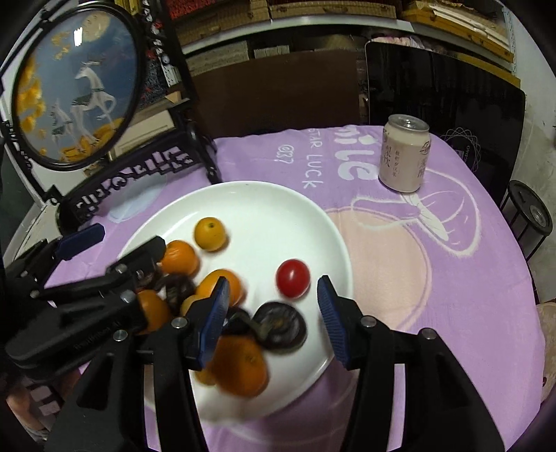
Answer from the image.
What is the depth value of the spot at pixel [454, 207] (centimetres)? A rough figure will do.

20 cm.

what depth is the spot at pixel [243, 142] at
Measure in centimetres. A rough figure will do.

40 cm.

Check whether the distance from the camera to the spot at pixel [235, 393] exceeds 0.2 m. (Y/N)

N.

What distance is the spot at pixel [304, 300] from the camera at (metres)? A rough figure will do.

0.17 m.

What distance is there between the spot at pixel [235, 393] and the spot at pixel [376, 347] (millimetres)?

103 mm.

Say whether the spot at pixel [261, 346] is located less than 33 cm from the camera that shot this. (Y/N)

Y.

